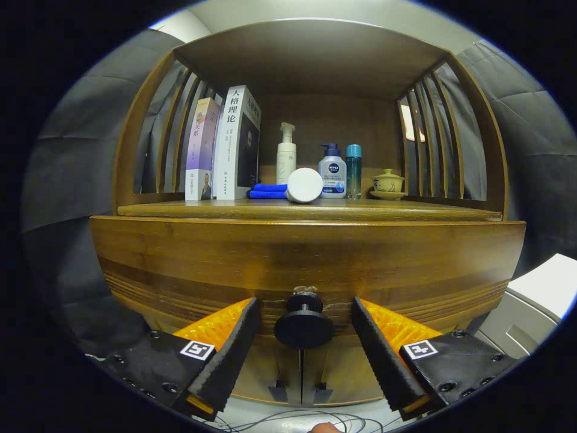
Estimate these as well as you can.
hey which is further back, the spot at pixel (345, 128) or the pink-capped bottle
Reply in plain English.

I don't see any pink-capped bottle in this image.

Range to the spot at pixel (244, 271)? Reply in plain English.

Looking through the camera, the spot at pixel (244, 271) is about 14.0 cm away.

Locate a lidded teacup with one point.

(387, 184)

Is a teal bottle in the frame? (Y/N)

Y

